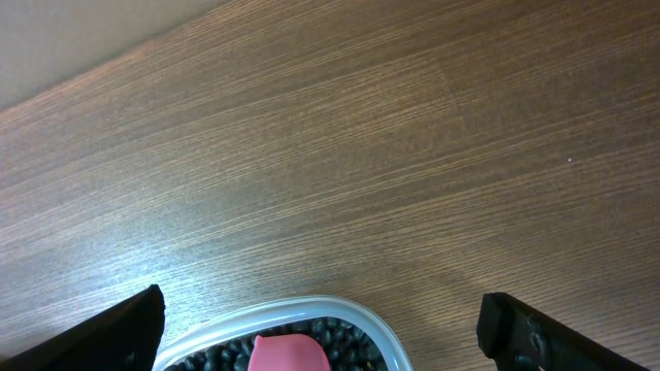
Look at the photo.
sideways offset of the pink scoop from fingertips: Left by 0.022 m.
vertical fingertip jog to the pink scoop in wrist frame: Down by 0.090 m.
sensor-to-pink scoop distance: 0.184 m.
